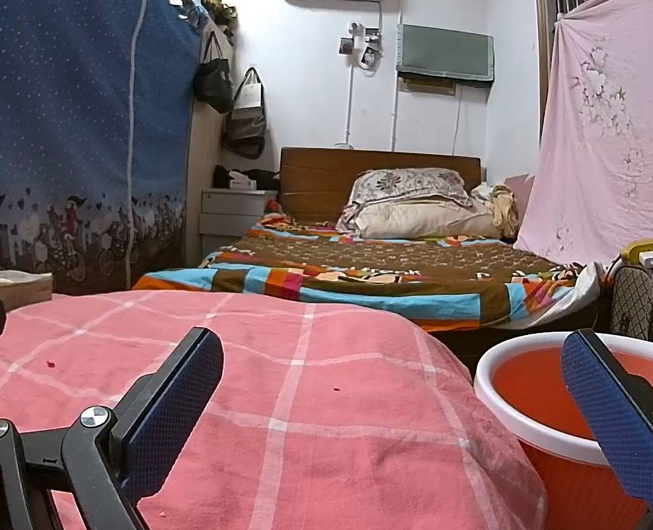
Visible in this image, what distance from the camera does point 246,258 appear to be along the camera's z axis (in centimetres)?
128.2

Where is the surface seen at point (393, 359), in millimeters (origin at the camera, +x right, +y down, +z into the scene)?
(50, 74, 309)

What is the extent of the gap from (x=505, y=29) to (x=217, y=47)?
1.94m

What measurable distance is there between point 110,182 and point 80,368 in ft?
4.01

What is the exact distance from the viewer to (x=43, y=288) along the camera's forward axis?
16.74 inches

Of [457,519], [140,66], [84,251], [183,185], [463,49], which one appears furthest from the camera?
[463,49]

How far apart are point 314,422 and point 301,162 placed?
265.3cm

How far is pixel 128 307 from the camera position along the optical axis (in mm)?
418

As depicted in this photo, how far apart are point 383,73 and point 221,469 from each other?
2.95m

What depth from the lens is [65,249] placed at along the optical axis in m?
1.04

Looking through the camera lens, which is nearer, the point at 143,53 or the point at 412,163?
the point at 143,53

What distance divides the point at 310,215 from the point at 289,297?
1917 mm

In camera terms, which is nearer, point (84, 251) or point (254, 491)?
point (254, 491)

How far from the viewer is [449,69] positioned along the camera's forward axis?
8.465 feet

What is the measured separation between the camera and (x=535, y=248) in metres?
1.71

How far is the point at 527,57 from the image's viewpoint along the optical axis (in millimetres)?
1981

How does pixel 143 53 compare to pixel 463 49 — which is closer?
pixel 143 53

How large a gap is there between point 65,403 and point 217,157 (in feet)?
8.68

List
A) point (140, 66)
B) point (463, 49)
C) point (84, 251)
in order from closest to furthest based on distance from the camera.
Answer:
point (84, 251) < point (140, 66) < point (463, 49)

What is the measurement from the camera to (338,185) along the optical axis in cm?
272.9

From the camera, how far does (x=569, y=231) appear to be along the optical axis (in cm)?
153.4

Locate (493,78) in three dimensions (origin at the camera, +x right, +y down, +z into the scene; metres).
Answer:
(1.188, -1.341, 2.540)

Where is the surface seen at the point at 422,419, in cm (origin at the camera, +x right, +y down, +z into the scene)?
(5.4, 9.4, 22.8)
